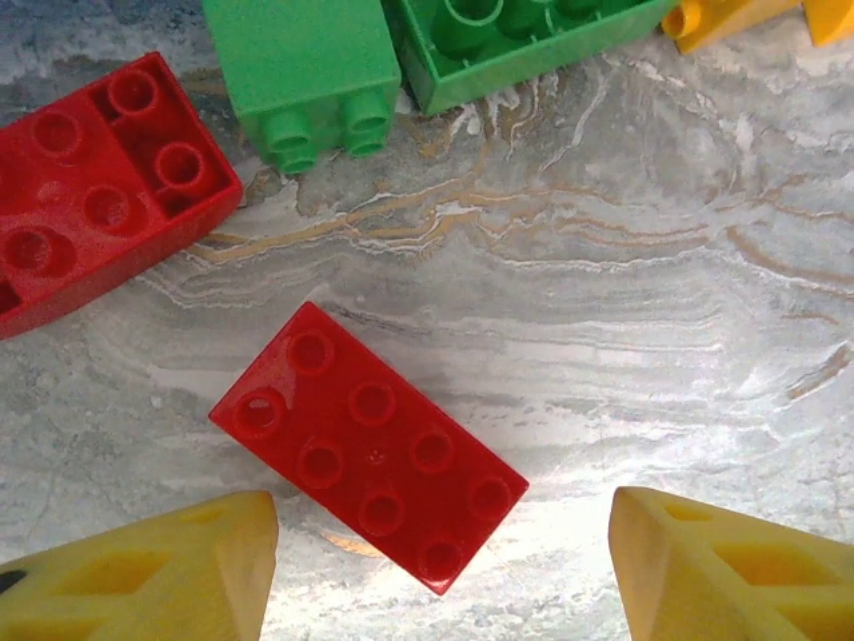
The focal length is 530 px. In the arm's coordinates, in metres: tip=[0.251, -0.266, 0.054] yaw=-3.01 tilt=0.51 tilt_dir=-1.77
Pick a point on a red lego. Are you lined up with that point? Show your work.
Red lego: pixel (322, 410)
Going straight down, the gripper lands at: (428, 494)
Error right in the image ~ -0.022 m
Error up in the image ~ 0.018 m
Image right, in the arm's axes = (cos(yaw), sin(yaw)) = (cos(-3.01), sin(-3.01)) = (-0.991, -0.131)
Image up, in the arm's axes = (-sin(yaw), cos(yaw)) = (0.131, -0.991)
Move = error right * image right + error up * image up = -0.022 * (-0.991, -0.131) + 0.018 * (0.131, -0.991) = (0.024, -0.015) m
Goal = tip + move = (0.251, -0.266) + (0.024, -0.015) = (0.275, -0.281) m
Length of the move = sqrt(0.024**2 + (-0.015)**2) = 0.028 m
Lined up (within 0.02 m)? 0.028 >= 0.02, so no
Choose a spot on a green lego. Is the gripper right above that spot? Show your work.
Green lego: pixel (310, 66)
Going straight down, the gripper lands at: (428, 494)
Error right in the image ~ -0.023 m
Error up in the image ~ 0.082 m
Image right, in the arm's axes = (cos(yaw), sin(yaw)) = (cos(-3.01), sin(-3.01)) = (-0.991, -0.131)
Image up, in the arm's axes = (-sin(yaw), cos(yaw)) = (0.131, -0.991)
Move = error right * image right + error up * image up = -0.023 * (-0.991, -0.131) + 0.082 * (0.131, -0.991) = (0.034, -0.078) m
Goal = tip + move = (0.251, -0.266) + (0.034, -0.078) = (0.285, -0.344) m
Length of the move = sqrt(0.034**2 + (-0.078)**2) = 0.085 m
Lined up (within 0.02 m)? 0.085 >= 0.02, so no
